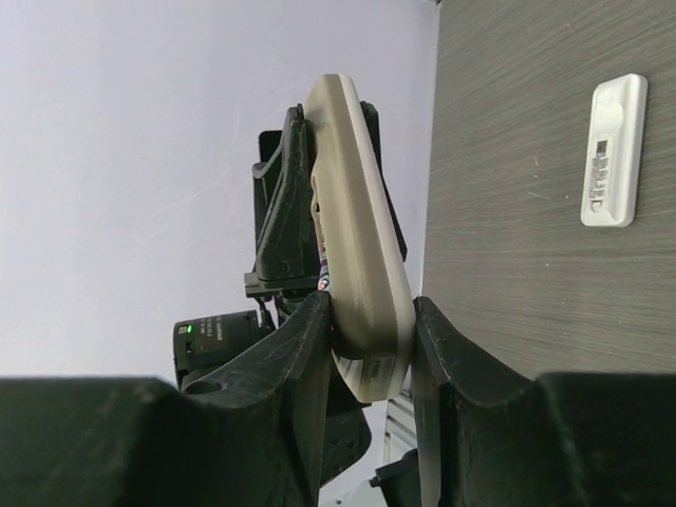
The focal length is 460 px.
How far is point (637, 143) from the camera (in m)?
0.39
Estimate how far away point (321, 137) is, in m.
0.17
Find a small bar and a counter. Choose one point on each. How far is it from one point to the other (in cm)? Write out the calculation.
Small bar: pixel (615, 148), depth ≈ 39.2 cm
Counter: pixel (607, 316), depth ≈ 40.5 cm
Offset in the image plane ≈ 14.7 cm
Depth offset = 40.5 - 39.2 = 1.3 cm
Distance = √(offset in the image plane² + depth offset²) = √(14.7² + 1.3²) = 14.8 cm
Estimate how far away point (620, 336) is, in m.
0.39
